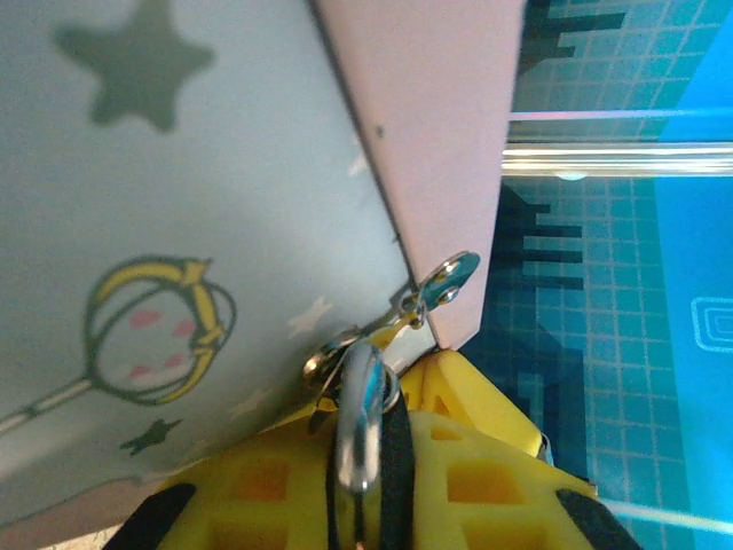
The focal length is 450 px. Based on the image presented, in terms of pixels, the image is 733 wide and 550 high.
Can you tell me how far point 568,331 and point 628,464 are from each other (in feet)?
0.59

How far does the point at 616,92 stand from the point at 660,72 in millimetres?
52

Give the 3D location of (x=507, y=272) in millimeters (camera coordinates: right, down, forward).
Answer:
(223, -4, 691)

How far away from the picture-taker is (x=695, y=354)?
589mm

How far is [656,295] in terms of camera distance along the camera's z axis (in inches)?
24.78

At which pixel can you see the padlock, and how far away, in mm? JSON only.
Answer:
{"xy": [361, 417], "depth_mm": 59}

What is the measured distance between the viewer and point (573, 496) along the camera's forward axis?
0.06 m

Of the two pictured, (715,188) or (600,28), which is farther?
(715,188)

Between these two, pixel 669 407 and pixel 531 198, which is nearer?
pixel 669 407

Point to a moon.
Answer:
(210, 317)

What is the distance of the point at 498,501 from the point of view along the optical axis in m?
0.07

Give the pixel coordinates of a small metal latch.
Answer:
[447, 280]

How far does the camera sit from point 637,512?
0.53m

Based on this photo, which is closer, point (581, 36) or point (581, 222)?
point (581, 36)

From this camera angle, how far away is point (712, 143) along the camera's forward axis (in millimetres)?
644

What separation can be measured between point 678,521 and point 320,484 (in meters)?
0.65

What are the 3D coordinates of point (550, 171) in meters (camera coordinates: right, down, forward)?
(0.305, -0.168, 0.728)

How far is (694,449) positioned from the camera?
1.794ft

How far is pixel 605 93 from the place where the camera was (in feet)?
2.03

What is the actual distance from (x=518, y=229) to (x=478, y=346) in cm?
20.2
